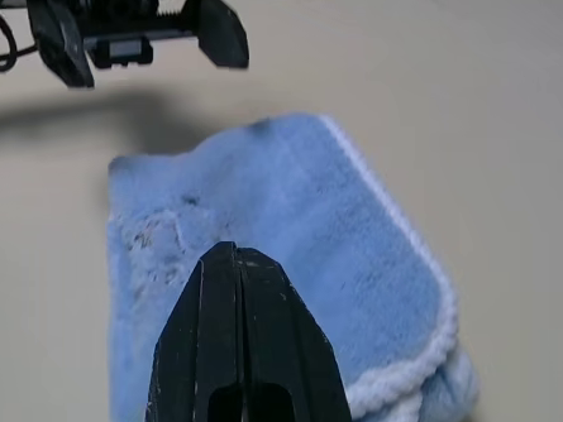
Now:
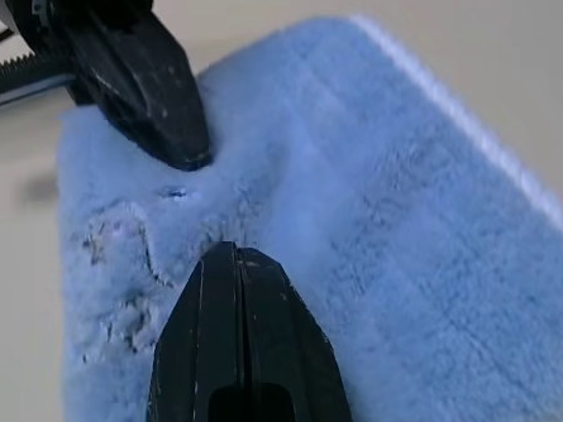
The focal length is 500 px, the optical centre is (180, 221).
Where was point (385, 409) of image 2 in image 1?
hidden
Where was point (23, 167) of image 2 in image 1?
[82, 171]
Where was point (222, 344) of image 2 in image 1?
on the gripper
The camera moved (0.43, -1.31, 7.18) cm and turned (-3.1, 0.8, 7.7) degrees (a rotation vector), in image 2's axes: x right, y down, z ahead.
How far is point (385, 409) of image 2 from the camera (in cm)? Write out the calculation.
Same point in image 1: hidden, so can't triangulate
Estimated depth ≈ 10.6 cm
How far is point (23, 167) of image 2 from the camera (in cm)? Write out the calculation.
Same point in image 1: (82, 171)
Lens distortion: small
Without the rotation = (82, 171) rotated by (3.1, -0.8, -7.7) degrees = (66, 158)
Shift in x = 66 - 23 = 43 px
Pixels from centre = 66 - 180 = -114 px
Depth = (focal length · move right - pixels from centre · move ahead) / shift = (500 · 0.43 - (-114) · 7.18) / 43 = (215 - (-818.52)) / 43 = 1033.52 / 43 = 24.0 cm
